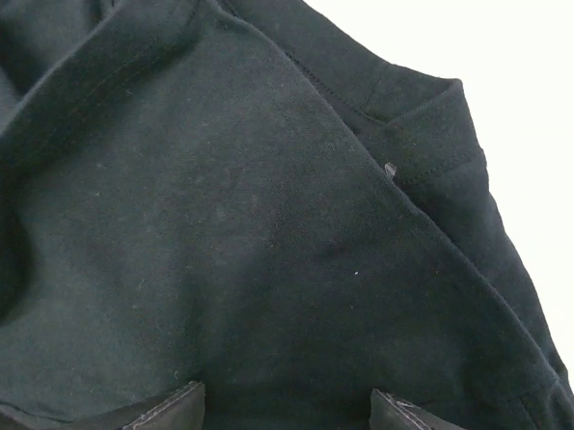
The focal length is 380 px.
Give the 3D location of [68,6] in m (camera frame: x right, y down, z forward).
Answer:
(-0.085, -0.082, 0.146)

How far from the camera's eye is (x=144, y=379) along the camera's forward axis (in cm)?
13.4

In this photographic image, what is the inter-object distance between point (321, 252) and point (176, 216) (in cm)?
5.2

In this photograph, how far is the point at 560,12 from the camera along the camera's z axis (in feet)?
0.436

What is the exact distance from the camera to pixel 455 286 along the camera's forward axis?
4.97 inches

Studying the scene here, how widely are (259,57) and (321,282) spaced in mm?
82

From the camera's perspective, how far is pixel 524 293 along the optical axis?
13.8 cm

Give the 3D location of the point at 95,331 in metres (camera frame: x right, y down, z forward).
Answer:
(-0.071, 0.043, 0.139)

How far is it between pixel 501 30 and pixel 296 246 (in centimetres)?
10.6

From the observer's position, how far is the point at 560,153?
13.5 cm

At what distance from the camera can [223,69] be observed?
135 mm

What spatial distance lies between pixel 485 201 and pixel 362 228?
46 millimetres

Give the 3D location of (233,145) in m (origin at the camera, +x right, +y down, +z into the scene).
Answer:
(-0.018, -0.024, 0.130)

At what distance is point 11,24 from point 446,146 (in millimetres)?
174

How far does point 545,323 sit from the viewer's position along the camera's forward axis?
137 millimetres

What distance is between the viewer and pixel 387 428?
0.342 ft

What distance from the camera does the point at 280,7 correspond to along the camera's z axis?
0.137 m

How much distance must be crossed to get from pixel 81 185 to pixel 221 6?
0.083 metres
